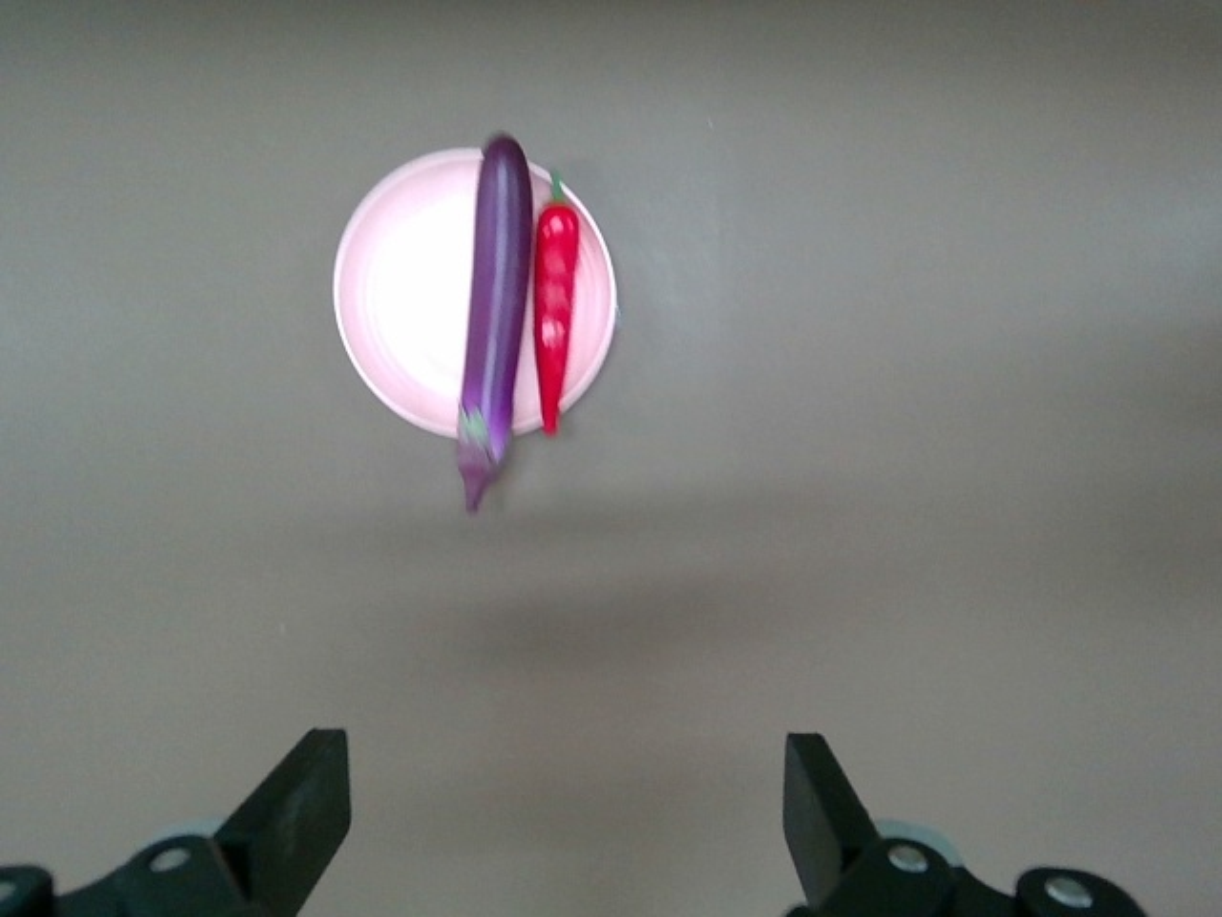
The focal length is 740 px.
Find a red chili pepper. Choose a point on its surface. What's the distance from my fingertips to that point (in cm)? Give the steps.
Where the fingertips would meet: pixel (570, 746), depth ≈ 16.4 cm
Red chili pepper: pixel (558, 234), depth ≈ 50.5 cm
Ahead = object depth - fingertip depth = 50.5 - 16.4 = 34.1 cm
Right of the fingertips ≈ -3.0 cm
Down from the fingertips ≈ -22.1 cm
Distance = √(ahead² + right² + down²) = √(34.1² + (-3.0)² + (-22.1)²) = 40.7 cm
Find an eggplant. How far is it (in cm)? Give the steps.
Location: (503, 191)
Edges: (481, 500), (511, 136)
Size in the image = √((511 - 481)² + (500 - 136)²) = 365 px
Actual size ≈ 24.5 cm
Depth = focal length · actual size / size in the image = 740 · 24.5 / 365 = 49.7 cm
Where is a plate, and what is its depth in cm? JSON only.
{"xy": [405, 256], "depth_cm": 53.7}
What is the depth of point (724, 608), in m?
0.576
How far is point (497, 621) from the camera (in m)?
0.574
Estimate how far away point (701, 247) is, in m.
0.546
